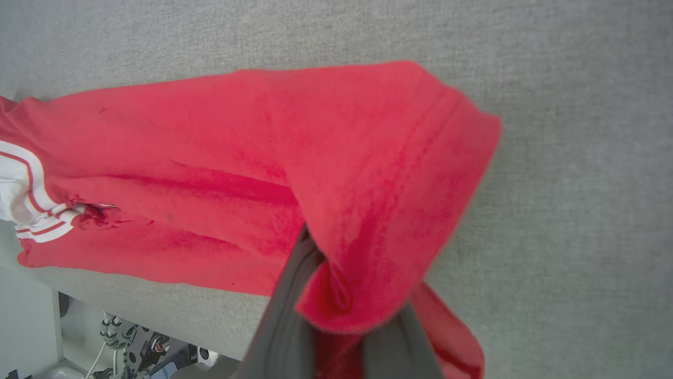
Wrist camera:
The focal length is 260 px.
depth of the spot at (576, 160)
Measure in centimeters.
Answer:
Relative to the camera, the spot at (576, 160) sits at a depth of 10.9 centimeters.
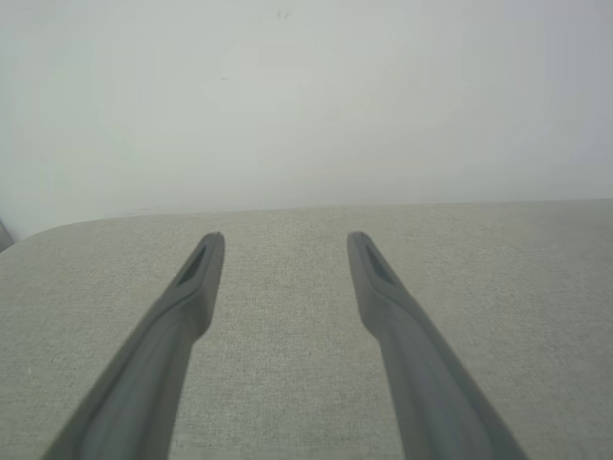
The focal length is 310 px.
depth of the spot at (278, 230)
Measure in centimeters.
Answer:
Relative to the camera, the spot at (278, 230) sits at a depth of 39.0 centimeters.
